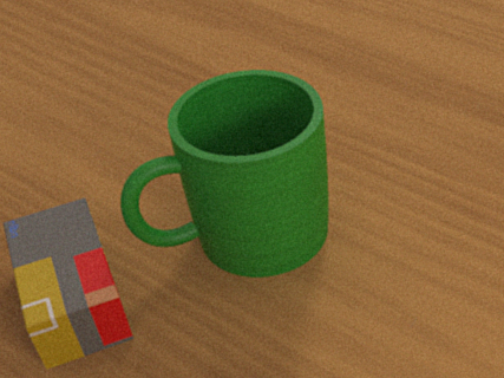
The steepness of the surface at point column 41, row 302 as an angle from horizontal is 0 deg.
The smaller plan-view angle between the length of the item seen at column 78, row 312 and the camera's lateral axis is 71 deg.
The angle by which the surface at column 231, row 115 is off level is 89 deg.
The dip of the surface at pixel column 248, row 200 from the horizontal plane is 89 deg.
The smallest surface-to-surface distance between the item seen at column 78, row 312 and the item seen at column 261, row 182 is 1.7cm.
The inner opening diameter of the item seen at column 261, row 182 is 7.3cm.
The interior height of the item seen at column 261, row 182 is 8.1cm.
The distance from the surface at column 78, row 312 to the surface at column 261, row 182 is 11.3cm.
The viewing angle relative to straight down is 50 deg.
